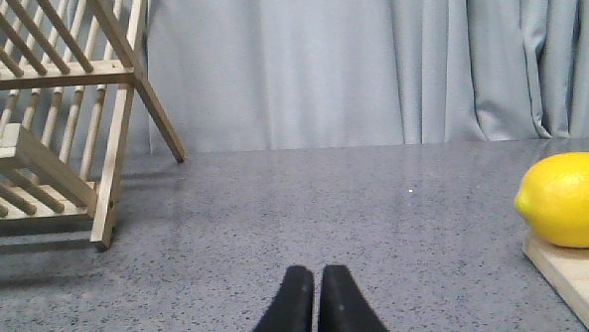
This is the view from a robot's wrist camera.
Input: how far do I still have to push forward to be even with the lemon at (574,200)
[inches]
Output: 7.3
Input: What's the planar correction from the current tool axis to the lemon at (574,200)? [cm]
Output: 16.6 to the right / 6.2 down
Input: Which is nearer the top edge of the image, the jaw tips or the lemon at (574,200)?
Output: the lemon at (574,200)
